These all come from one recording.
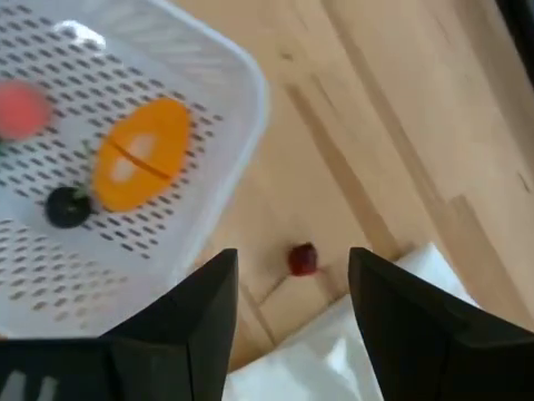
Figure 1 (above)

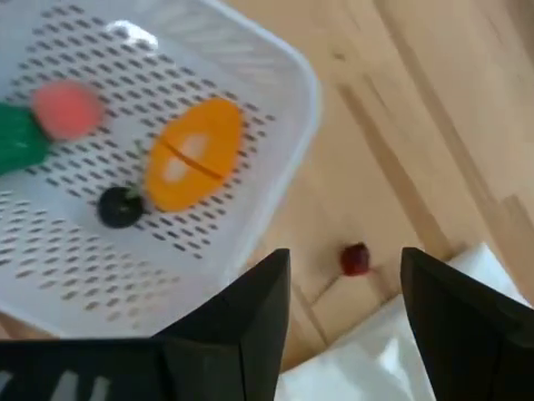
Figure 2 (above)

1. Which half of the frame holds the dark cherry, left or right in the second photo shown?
left
